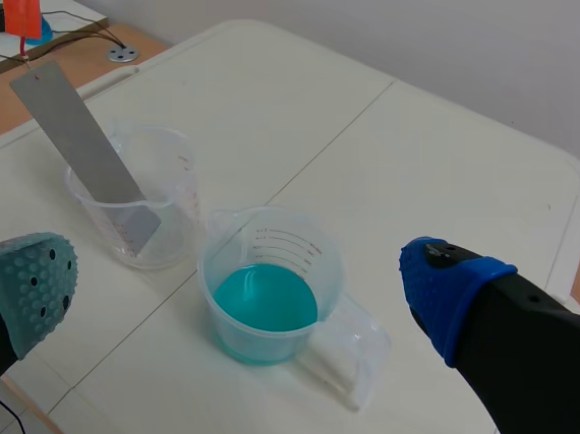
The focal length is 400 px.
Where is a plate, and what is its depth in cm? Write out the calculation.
Location: (76, 137)
Endpoints: (27, 71), (143, 245)
Apparent size = sqrt((143 - 27)^2 + (245 - 71)^2) = 209 px
Physical size ≈ 14.2 cm
Depth = focal length * physical size / apparent size = 400 * 14.2 / 209 = 27.2 cm
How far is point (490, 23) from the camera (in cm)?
56.0
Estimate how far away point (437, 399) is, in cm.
29.8
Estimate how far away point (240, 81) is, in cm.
51.3
